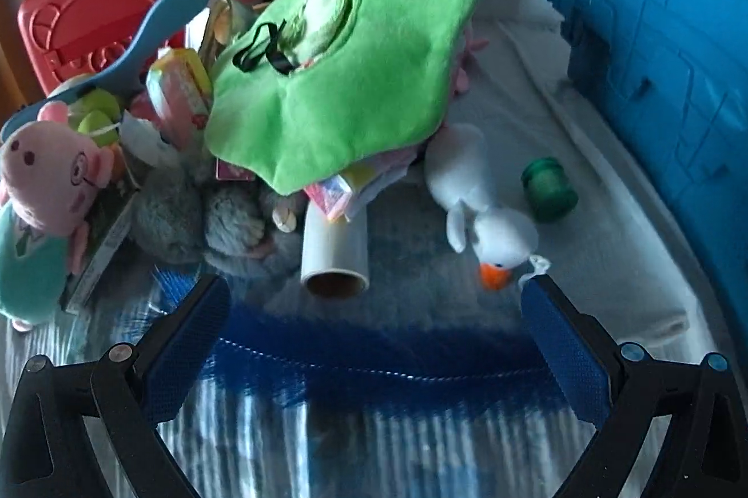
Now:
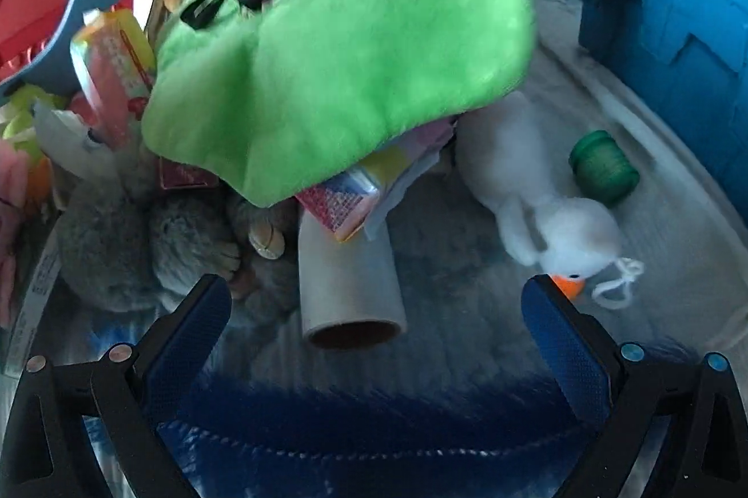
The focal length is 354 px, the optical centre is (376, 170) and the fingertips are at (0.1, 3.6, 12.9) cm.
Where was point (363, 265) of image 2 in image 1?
[345, 239]
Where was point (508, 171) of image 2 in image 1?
[458, 185]
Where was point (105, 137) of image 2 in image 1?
[172, 140]
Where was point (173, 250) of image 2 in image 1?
[220, 220]
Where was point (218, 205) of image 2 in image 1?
[253, 192]
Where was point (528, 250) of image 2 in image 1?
[460, 241]
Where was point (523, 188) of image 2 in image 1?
[468, 198]
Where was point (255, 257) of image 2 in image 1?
[275, 230]
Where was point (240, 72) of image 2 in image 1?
[274, 110]
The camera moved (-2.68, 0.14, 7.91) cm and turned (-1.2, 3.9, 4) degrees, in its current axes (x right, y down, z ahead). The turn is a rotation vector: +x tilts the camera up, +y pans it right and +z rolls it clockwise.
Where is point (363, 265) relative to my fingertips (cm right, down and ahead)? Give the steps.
In image 1: (345, 239)
Lens distortion: small
Without the rotation = (345, 239) rotated by (1.2, -3.9, -4) degrees = (325, 235)
Shift in x = 325 - 363 = -38 px
Pixels from centre = 325 - 376 = -51 px
Depth = (focal length * move right - pixels from centre * move ahead) / shift = (354 * (-2.68) - (-51) * 7.91) / (-38) = (-948.72 - (-403.41)) / (-38) = -545.31 / (-38) = 14.4 cm
Right of the camera: about -0.6 cm
Down from the camera: about 4.0 cm
From the fingertips = (right, down, depth) - fingertips = (-0.6, 4.0, 14.4) - (0.1, 3.6, 12.9) = (-0.7, 0.4, 1.5) cm
Between the fingers? maybe
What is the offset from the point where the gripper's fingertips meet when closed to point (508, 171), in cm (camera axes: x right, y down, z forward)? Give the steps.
In image 1: (458, 185)
Lens distortion: small
Without the rotation = (458, 185) rotated by (1.2, -3.9, -4) degrees = (434, 173)
Shift in x = 434 - 508 = -74 px
Pixels from centre = 434 - 376 = 58 px
Depth = (focal length * move right - pixels from centre * move ahead) / shift = (354 * (-2.68) - 58 * 7.91) / (-74) = (-948.72 - 458.78) / (-74) = -1407.5 / (-74) = 19.0 cm
Right of the camera: about 7.5 cm
Down from the camera: about 0.1 cm
From the fingertips = (right, down, depth) - fingertips = (7.5, 0.1, 19.0) - (0.1, 3.6, 12.9) = (7.4, -3.5, 6.1) cm
Between the fingers? no
